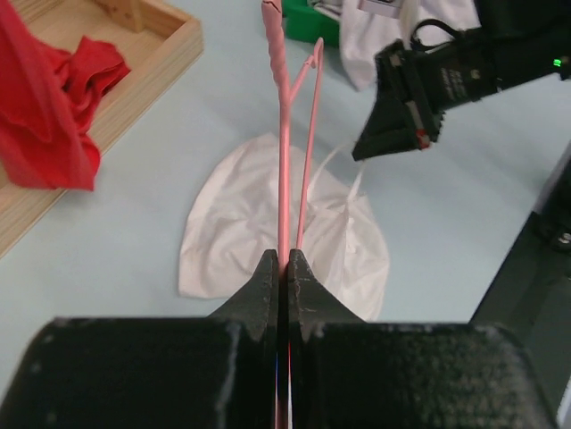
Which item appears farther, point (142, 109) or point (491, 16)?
point (142, 109)

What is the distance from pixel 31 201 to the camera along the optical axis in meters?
0.357

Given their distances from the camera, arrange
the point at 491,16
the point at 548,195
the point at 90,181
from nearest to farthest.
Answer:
1. the point at 491,16
2. the point at 90,181
3. the point at 548,195

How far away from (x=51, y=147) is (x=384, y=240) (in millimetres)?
367

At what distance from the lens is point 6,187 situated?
33.7cm

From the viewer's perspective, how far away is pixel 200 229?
400 mm

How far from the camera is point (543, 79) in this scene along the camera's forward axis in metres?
0.621

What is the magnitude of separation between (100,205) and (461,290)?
0.437 metres

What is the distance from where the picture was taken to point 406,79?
313 mm

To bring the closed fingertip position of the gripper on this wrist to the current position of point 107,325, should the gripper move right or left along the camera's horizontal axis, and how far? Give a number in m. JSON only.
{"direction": "left", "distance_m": 0.016}

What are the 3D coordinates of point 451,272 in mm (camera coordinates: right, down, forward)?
(201, 68, 428)

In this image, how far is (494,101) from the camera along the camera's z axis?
575 millimetres

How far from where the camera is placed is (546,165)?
20.91 inches

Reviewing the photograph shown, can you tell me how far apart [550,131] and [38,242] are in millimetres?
741

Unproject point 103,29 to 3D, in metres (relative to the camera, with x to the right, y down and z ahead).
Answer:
(-0.271, -0.274, 0.506)

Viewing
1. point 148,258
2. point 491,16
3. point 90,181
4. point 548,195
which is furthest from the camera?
point 548,195

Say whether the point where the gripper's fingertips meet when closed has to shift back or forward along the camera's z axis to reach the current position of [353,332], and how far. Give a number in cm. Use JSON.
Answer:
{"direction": "back", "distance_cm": 11.6}

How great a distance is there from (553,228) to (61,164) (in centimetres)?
59.7

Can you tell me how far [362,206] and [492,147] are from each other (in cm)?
25.0

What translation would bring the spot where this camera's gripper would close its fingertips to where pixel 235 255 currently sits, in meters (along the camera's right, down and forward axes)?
(-0.056, 0.024, 0.238)

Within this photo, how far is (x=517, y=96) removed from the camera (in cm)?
58.9

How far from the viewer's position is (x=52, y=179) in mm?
332

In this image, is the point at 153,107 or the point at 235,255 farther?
the point at 153,107

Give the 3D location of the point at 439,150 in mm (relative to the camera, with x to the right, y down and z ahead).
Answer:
(221, -98, 509)

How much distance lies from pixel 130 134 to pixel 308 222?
25.2cm

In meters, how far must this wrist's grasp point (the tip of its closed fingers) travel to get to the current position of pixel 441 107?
0.257
